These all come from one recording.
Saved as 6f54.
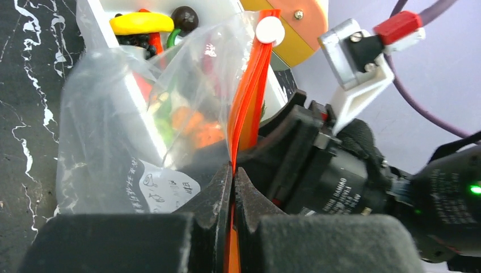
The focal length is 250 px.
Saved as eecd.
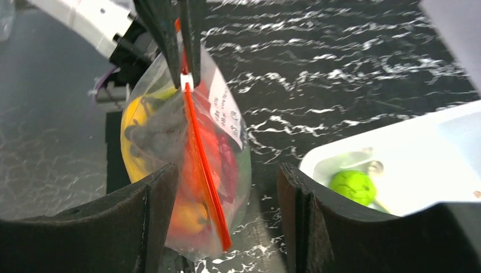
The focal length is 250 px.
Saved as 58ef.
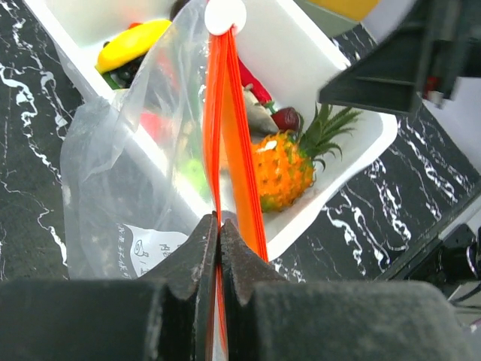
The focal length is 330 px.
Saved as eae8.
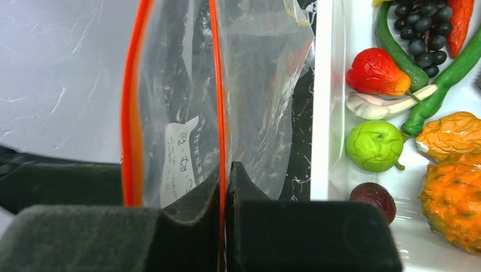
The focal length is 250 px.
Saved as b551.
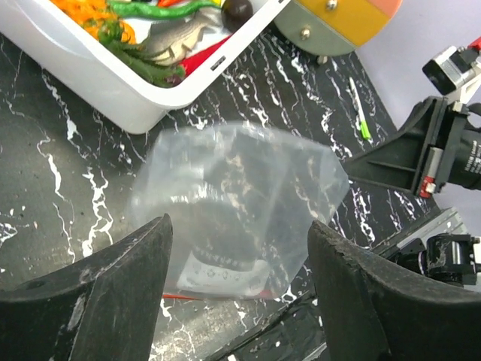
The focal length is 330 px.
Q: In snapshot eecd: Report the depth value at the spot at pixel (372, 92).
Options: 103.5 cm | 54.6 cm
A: 54.6 cm
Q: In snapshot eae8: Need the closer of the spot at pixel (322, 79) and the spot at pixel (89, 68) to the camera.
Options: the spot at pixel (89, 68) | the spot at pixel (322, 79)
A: the spot at pixel (322, 79)
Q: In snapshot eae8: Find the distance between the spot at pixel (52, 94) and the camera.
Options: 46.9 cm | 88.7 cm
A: 46.9 cm
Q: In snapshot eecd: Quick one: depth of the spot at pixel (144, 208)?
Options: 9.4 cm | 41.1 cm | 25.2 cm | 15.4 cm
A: 9.4 cm
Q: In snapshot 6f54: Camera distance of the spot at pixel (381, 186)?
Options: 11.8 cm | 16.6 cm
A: 16.6 cm
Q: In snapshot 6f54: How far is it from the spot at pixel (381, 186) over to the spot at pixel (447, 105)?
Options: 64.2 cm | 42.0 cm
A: 64.2 cm
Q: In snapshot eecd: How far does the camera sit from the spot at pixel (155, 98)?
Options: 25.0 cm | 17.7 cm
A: 25.0 cm
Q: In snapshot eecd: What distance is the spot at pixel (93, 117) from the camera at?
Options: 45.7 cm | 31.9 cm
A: 45.7 cm
